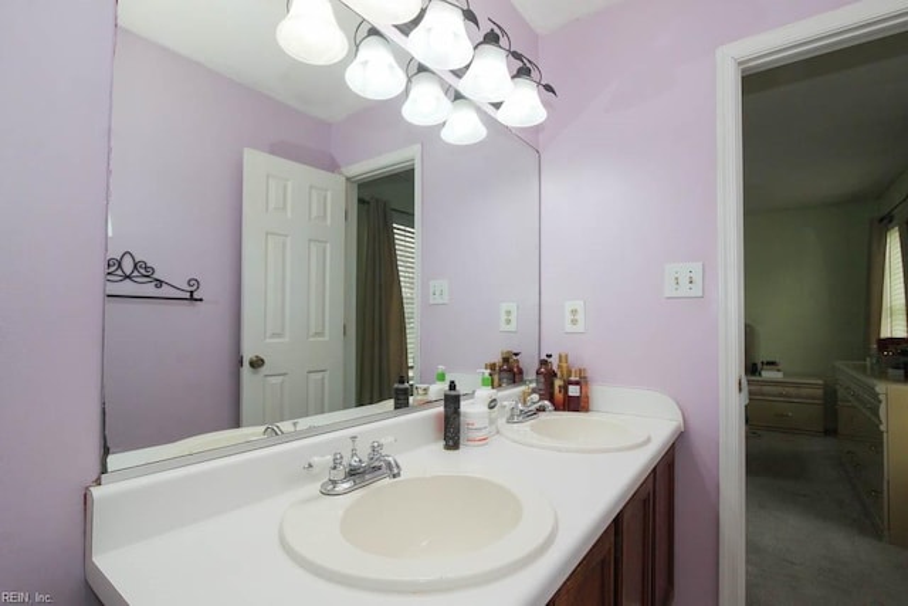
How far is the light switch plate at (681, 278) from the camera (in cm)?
144.2
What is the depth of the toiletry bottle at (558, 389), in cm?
160.4
